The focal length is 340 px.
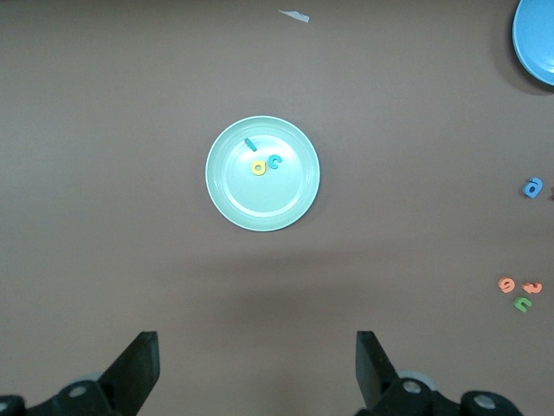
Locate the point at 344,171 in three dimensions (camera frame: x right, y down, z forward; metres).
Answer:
(0.114, -0.072, 0.596)

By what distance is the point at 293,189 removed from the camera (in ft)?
1.949

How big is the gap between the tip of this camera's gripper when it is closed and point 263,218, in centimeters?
43.6

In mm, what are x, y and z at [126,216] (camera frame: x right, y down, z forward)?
(-282, 8, 616)

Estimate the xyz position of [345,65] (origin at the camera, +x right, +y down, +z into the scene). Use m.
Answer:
(0.114, -0.252, 0.576)

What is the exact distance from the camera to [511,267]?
60.5 cm

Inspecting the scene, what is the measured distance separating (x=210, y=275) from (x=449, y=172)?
46.9 centimetres

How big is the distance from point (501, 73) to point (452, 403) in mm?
641

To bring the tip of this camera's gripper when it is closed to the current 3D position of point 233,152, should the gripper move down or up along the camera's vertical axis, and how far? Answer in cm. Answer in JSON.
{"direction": "up", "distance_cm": 16.7}

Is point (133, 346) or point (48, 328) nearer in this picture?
point (133, 346)

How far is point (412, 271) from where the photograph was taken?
0.611 meters

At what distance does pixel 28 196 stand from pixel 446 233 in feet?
2.525

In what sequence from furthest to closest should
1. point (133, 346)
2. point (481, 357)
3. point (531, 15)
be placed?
point (481, 357) > point (531, 15) > point (133, 346)

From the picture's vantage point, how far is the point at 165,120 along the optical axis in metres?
0.596

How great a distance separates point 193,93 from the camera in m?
0.589

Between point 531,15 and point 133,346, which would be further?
point 531,15

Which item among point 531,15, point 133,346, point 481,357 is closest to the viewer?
point 133,346

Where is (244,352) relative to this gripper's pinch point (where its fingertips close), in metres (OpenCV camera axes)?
(-0.057, 0.205, 0.472)

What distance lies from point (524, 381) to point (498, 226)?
0.302 meters

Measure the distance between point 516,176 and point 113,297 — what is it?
2.522 ft

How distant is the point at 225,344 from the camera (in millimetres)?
636

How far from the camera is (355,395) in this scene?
0.639 meters

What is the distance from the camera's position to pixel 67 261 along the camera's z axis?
0.629m

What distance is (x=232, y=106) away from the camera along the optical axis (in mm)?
589

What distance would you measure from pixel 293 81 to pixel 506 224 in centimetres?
45.8

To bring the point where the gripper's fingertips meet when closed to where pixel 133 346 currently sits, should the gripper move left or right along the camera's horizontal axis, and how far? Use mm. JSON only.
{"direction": "left", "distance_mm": 48}
